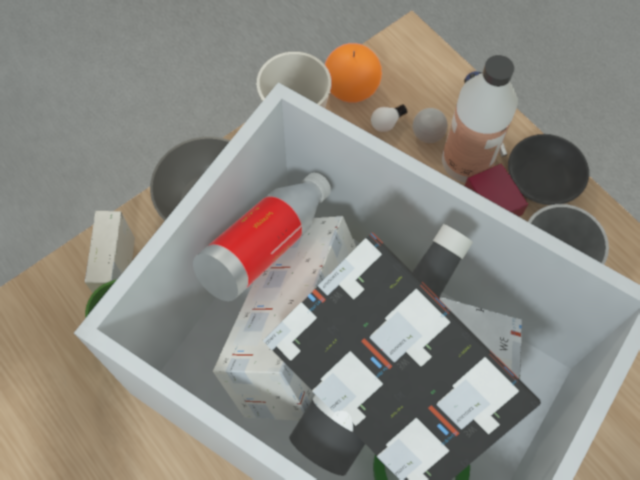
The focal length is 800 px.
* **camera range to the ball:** 963 millimeters.
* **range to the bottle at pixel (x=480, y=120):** 854 millimeters.
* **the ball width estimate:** 41 millimeters.
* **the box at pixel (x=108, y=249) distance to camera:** 860 millimeters.
